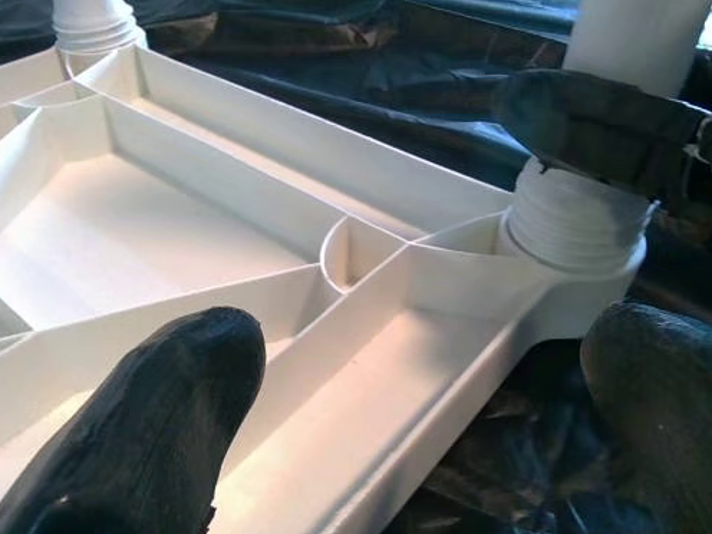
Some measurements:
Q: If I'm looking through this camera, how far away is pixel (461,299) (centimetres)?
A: It's roughly 21.2 cm from the lens.
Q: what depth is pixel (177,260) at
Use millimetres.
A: The camera is 246 mm from pixel (177,260).
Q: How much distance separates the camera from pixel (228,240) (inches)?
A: About 10.0 in from the camera.
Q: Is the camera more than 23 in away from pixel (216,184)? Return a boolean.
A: False
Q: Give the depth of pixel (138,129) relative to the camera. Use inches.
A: The depth is 11.4 in.
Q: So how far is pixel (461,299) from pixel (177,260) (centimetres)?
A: roughly 11.9 cm
